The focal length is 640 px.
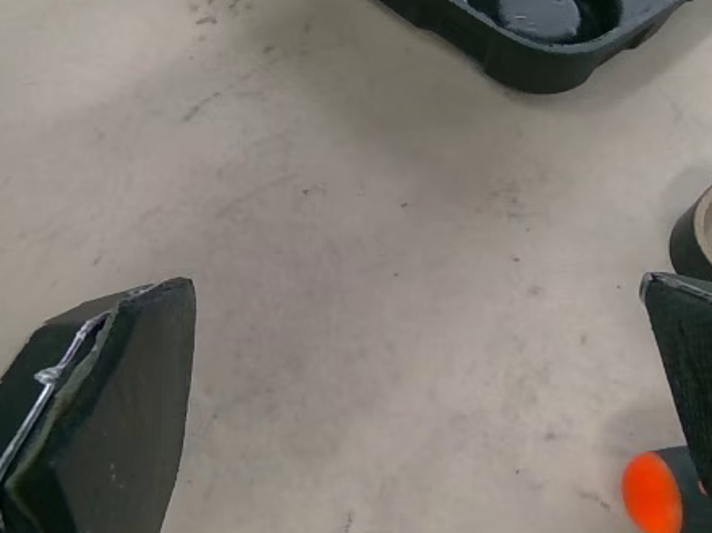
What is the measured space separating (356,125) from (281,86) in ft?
0.115

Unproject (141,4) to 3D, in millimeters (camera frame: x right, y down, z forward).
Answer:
(-92, -113, 265)

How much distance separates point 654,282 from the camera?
0.099m

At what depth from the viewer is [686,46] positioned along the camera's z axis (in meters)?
0.263

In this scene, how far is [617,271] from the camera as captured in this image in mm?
218

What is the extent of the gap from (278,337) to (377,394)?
0.036 meters

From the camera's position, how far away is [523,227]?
224 mm

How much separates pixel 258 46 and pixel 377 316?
0.126 metres

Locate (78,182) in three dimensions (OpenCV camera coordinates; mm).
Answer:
(-101, -30, 227)

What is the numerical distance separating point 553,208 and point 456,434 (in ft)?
0.291

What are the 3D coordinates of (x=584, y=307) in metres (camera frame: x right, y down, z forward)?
(0.075, 0.013, 0.213)

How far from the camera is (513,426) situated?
7.72 inches

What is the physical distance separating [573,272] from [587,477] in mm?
66

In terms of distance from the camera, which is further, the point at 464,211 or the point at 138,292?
the point at 464,211

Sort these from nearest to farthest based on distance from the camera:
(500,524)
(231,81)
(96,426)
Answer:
(96,426), (500,524), (231,81)

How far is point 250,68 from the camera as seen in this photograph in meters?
0.251

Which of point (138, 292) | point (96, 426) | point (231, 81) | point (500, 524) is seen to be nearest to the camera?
point (96, 426)

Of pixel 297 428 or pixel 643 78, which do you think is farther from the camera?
pixel 643 78

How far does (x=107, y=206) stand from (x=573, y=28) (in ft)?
0.624

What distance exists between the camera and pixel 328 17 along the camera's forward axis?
0.264 meters

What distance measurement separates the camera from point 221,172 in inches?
9.08

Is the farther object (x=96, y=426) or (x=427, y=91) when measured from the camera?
(x=427, y=91)

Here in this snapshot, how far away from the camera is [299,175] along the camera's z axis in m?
0.231
